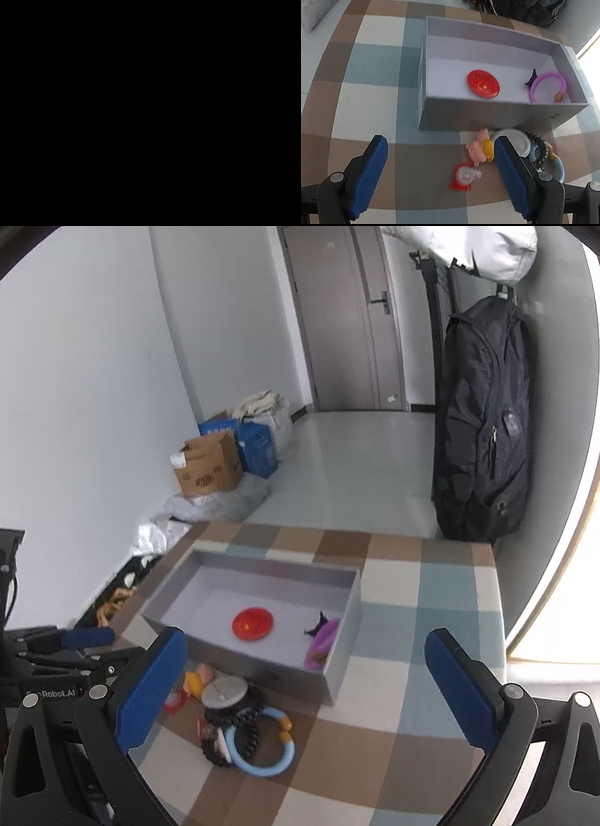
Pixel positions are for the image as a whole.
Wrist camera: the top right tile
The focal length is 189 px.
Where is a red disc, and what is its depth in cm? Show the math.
Pixel: (484, 83)
Opposite edges: (467, 76), (499, 92)
Span in pixels = √((499 - 467)² + (92 - 76)²) = 36 px
Physical span ≈ 4.4 cm
Distance = focal length · physical span / span in pixels = 189 · 4.4 / 36 = 23.1 cm
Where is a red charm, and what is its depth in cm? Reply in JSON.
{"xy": [465, 177], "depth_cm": 15.0}
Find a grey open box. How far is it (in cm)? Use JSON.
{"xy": [471, 112], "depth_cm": 15.1}
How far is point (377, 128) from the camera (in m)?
0.17
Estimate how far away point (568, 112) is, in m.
0.17
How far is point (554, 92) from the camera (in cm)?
21.5
